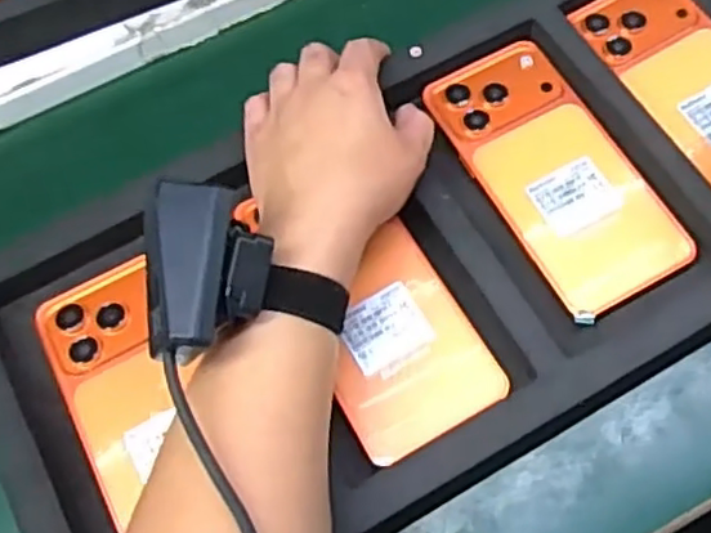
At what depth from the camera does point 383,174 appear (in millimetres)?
382

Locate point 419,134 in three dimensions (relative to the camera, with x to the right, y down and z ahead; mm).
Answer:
(33, -67, 418)

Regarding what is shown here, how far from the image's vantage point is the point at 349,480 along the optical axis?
375 mm

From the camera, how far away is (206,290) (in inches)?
12.67

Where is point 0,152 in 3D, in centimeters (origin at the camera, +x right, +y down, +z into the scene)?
(-21.1, -6.8, 50.4)

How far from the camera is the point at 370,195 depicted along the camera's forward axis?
37.5 centimetres

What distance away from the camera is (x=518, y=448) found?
1.237 ft

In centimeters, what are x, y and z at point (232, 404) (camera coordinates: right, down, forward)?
(-4.9, 5.5, 32.7)

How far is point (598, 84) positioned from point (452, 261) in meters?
0.14

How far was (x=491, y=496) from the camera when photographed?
389 mm

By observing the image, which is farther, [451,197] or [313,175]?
[451,197]

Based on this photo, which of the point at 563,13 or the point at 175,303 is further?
the point at 563,13

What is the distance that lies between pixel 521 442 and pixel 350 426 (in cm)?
8.1

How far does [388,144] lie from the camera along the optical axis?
39.3 centimetres

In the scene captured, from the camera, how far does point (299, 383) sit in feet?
1.10

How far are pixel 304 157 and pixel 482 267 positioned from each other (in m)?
0.10

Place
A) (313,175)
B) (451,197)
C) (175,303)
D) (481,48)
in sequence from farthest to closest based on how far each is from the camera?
(481,48), (451,197), (313,175), (175,303)

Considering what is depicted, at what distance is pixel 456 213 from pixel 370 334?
0.251 ft

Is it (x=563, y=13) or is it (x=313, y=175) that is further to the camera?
(x=563, y=13)

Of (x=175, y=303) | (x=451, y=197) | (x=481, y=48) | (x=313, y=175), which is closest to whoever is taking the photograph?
(x=175, y=303)

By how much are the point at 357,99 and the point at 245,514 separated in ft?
0.66

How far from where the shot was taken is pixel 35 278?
44.3cm

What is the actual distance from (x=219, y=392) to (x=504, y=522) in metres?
0.15
